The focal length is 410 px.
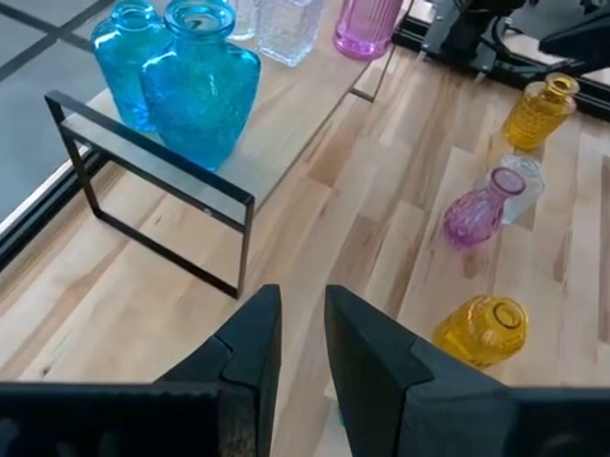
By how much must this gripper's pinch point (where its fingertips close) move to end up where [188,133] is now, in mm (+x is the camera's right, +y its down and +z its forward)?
(-88, -91, 193)

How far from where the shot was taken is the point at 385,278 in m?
0.493

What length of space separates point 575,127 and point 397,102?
0.990 ft

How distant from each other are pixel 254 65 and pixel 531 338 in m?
0.423

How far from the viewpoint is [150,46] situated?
0.297 m

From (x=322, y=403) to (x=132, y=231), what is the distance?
11.05 inches

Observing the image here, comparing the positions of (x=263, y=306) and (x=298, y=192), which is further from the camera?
(x=298, y=192)

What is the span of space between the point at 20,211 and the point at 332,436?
16.34 inches

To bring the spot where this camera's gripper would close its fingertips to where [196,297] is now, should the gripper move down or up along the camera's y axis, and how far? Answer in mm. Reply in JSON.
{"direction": "down", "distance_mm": 55}

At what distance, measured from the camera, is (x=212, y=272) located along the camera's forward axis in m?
0.457

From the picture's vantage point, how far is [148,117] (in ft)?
1.109

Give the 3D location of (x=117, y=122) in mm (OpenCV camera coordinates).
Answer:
(-151, -85, 319)

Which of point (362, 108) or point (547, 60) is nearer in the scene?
point (362, 108)

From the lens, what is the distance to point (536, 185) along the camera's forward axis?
0.522 m

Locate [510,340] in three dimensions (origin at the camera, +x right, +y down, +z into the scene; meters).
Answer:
(0.181, 0.100, 0.378)

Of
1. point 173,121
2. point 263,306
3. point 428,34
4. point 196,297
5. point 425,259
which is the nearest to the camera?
point 263,306

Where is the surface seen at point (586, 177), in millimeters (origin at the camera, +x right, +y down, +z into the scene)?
(420, -77, 651)

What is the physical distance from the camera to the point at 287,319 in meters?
0.443

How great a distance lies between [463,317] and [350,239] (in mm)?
161

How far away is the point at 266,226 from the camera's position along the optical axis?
0.503 meters

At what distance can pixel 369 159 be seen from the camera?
59.6cm

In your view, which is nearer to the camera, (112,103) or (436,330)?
(112,103)

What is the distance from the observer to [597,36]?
33.8 cm

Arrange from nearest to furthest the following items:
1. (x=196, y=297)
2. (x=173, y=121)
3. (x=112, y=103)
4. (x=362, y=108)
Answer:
(x=173, y=121), (x=112, y=103), (x=196, y=297), (x=362, y=108)

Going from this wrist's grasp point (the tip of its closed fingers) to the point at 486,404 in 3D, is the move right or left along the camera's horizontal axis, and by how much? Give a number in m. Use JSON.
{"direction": "right", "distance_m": 0.018}

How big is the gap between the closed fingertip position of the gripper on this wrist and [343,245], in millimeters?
400

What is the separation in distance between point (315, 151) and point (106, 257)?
31.1 cm
